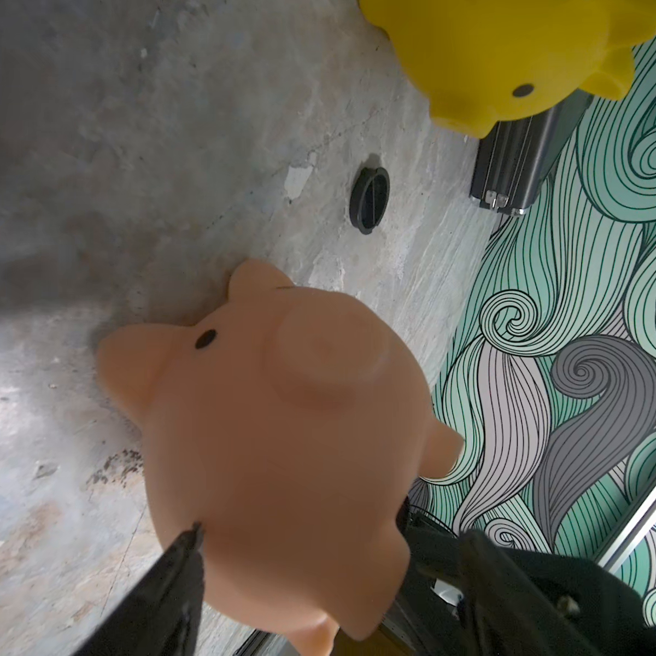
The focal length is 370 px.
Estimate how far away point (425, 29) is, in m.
0.15
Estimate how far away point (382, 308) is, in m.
0.33
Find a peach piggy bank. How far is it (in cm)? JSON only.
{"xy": [278, 406], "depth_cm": 10.2}
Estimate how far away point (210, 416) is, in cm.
10.3
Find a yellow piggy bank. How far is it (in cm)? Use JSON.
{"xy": [497, 58], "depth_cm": 13.9}
